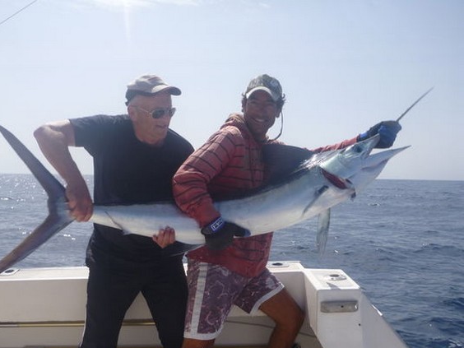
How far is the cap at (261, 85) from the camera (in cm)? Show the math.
Opposite edges: (244, 92), (284, 96)
Real span ≈ 17.5 cm
Span in pixels = √((284 − 244)² + (96 − 92)²) = 40 px
Focal length ≈ 420 px
Depth = focal length × real span / span in pixels = 420 × 17.5 / 40 = 183.8 cm
